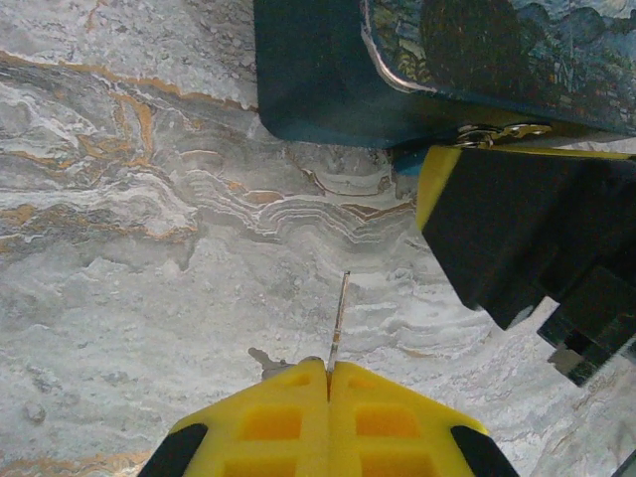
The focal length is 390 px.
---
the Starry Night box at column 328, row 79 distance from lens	11.4 cm
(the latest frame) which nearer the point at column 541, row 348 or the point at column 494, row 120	the point at column 494, row 120
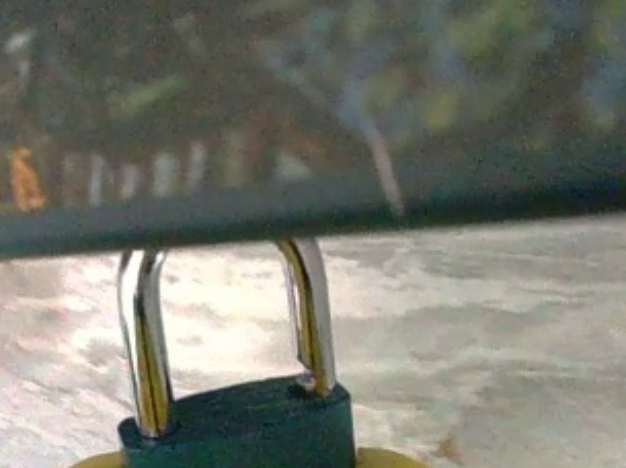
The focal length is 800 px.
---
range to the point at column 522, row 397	11.5 cm
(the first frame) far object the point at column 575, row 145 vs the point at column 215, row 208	the point at column 575, row 145
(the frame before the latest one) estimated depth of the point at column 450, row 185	14.2 cm
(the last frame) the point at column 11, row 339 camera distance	18.9 cm
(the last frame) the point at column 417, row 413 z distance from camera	12.6 cm
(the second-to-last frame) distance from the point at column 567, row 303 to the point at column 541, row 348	18.4 cm
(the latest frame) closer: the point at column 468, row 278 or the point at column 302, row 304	the point at column 302, row 304
